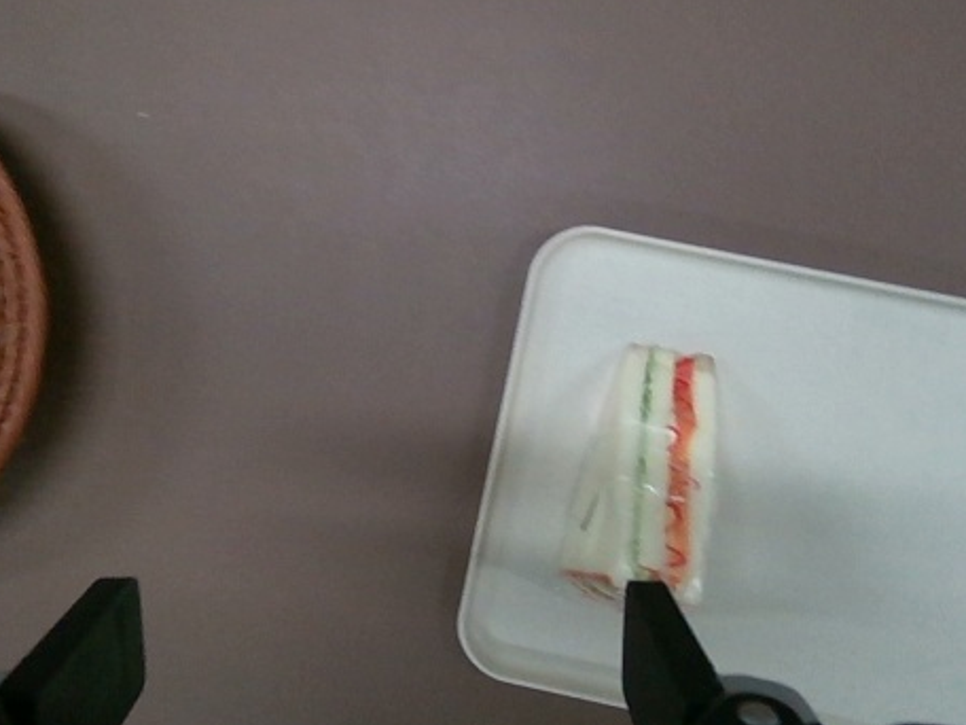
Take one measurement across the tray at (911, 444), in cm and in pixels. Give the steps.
Real size ≈ 23.3 cm
Edge pixels: (792, 687), (871, 283)
Apparent size = √((871 - 792)² + (687 - 283)²) = 412 px
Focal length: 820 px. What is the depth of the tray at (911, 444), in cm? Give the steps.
Depth = focal length · real size / apparent size = 820 · 23.3 / 412 = 46.4 cm
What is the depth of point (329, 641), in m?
0.490
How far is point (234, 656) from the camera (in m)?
0.496
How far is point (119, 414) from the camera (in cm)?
49.2
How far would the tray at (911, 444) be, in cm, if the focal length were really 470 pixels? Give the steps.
Depth = focal length · real size / apparent size = 470 · 23.3 / 412 = 26.6 cm
